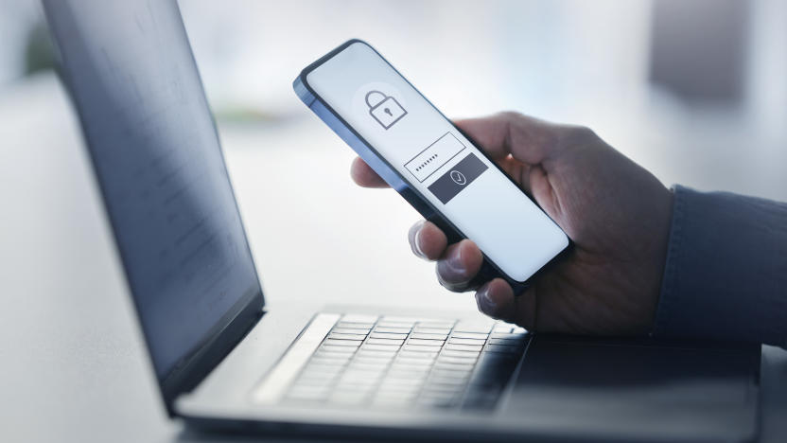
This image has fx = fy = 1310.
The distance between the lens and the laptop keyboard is 55.5 centimetres.
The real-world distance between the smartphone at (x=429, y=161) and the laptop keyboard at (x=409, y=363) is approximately 13.1 centimetres.
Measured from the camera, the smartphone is 65.0 centimetres away.
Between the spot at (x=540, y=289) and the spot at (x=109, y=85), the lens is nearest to the spot at (x=109, y=85).
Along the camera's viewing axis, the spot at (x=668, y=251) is 62.2 centimetres out.
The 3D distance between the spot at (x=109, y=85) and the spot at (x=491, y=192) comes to 21.4 centimetres.
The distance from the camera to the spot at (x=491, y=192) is 65.6 centimetres.
